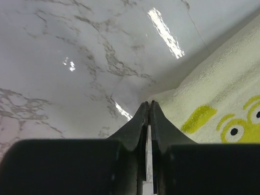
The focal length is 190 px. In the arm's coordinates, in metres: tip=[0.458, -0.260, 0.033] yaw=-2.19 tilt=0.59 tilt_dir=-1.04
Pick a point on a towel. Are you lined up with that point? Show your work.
Towel: pixel (244, 76)
Where the gripper would land: (143, 94)
Gap right in the picture: about 0.101 m
Gap up in the picture: about 0.010 m
Picture right, in the arm's axes = (cos(yaw), sin(yaw)) = (cos(-2.19), sin(-2.19)) = (-0.580, -0.814)
Picture up, in the arm's axes = (-sin(yaw), cos(yaw)) = (0.814, -0.580)
Move = gap right * picture right + gap up * picture up = 0.101 * (-0.580, -0.814) + 0.010 * (0.814, -0.580) = (-0.050, -0.088) m
Goal = tip + move = (0.458, -0.260) + (-0.050, -0.088) = (0.408, -0.348) m
Distance to move = sqrt((-0.050)^2 + (-0.088)^2) = 0.101 m
Lined up (within 0.02 m)? 0.101 >= 0.02, so no
